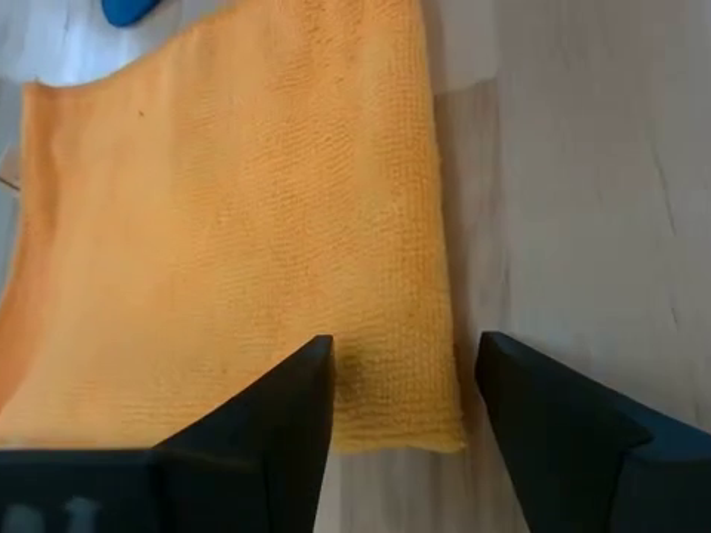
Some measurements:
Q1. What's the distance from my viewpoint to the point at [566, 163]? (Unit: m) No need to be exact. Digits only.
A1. 0.11

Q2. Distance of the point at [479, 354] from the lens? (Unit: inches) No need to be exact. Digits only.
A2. 4

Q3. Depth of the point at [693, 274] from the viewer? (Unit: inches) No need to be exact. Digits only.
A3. 4

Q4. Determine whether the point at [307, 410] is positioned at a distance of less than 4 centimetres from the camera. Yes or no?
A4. no

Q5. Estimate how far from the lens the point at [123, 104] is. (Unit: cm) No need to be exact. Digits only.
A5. 20

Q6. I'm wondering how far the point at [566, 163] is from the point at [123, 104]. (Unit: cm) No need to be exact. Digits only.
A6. 18

